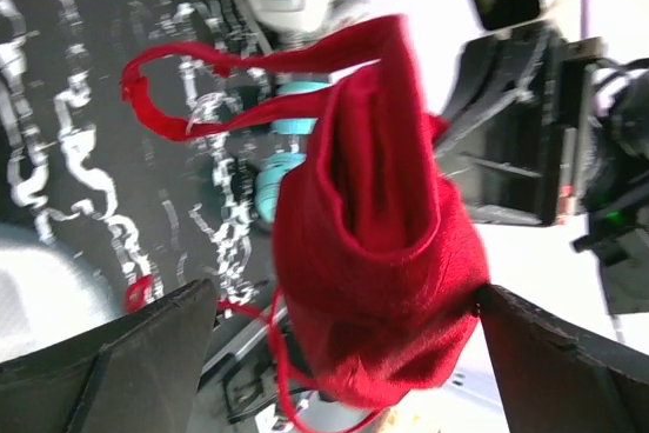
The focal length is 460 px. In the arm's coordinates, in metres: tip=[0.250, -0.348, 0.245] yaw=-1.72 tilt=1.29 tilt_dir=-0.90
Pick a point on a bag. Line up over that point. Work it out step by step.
Bag: at (377, 248)
Going straight down, the gripper lands at: (348, 292)
Offset right in the image ≈ -0.022 m, ignoring height (the point only appears right of the landing spot because of the viewpoint)
Offset up in the image ≈ 0.018 m
Image right, in the arm's axes = (cos(yaw), sin(yaw)) = (cos(-1.72), sin(-1.72)) = (-0.149, -0.989)
Image up, in the arm's axes = (-sin(yaw), cos(yaw)) = (0.989, -0.149)
Move = offset right × image right + offset up × image up = -0.022 × (-0.149, -0.989) + 0.018 × (0.989, -0.149) = (0.021, 0.019) m
New position = tip + move = (0.250, -0.348) + (0.021, 0.019) = (0.271, -0.329) m
Distance to move = √(0.021² + 0.019²) = 0.028 m
Lined up already (within 0.02 m)? 0.028 ≥ 0.02, so no
